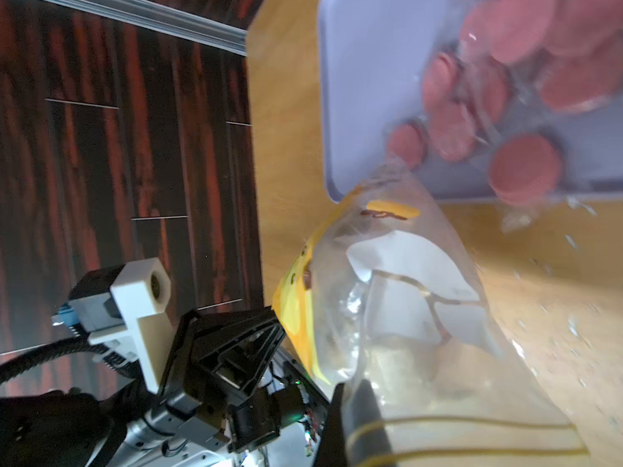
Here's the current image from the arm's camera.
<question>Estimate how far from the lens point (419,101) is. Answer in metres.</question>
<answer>The camera is 0.269 metres from point (419,101).</answer>
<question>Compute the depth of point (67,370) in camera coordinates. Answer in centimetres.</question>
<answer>68.1 centimetres from the camera.</answer>
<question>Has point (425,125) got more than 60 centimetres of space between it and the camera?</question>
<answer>No</answer>
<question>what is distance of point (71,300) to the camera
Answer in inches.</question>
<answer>I'd say 7.8 inches.</answer>
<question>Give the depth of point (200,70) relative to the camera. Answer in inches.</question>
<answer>It's 30.3 inches away.</answer>
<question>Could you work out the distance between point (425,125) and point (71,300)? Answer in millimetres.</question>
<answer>302 millimetres</answer>
